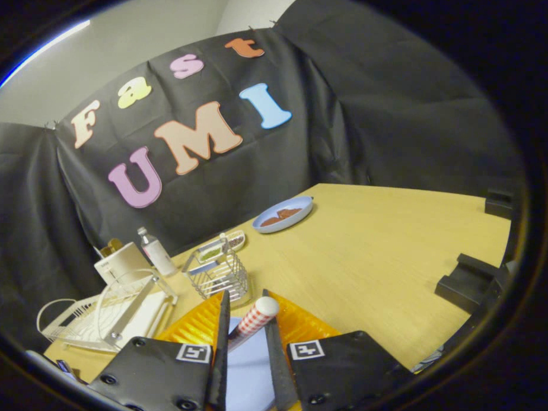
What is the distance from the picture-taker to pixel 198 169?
2.813 ft

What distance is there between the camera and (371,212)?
0.41 metres

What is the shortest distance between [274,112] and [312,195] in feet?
1.72

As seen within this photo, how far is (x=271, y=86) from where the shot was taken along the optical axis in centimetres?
85.1

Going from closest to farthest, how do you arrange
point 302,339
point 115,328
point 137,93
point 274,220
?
1. point 302,339
2. point 115,328
3. point 274,220
4. point 137,93

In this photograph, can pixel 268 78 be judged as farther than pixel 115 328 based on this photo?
Yes

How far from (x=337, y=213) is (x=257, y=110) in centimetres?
71.1

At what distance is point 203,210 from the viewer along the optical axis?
2.901 feet

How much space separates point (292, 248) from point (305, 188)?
21.30 inches

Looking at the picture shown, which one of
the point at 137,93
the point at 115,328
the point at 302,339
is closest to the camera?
the point at 302,339

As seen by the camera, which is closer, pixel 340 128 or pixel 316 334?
pixel 316 334

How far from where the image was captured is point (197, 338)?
0.07 m

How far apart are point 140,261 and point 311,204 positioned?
632 millimetres

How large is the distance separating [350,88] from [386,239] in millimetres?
937

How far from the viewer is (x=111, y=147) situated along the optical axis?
2.398 ft

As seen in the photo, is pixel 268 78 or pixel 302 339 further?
pixel 268 78

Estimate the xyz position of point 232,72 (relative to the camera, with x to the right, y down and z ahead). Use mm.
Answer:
(-190, -862, 816)

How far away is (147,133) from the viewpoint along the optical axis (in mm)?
779

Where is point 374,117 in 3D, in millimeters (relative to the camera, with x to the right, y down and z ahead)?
(516, -502, 774)

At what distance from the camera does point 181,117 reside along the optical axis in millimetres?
807

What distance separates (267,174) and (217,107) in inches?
18.72

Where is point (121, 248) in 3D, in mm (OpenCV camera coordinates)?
(-548, 173, 529)

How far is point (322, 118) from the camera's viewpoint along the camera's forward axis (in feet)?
2.89
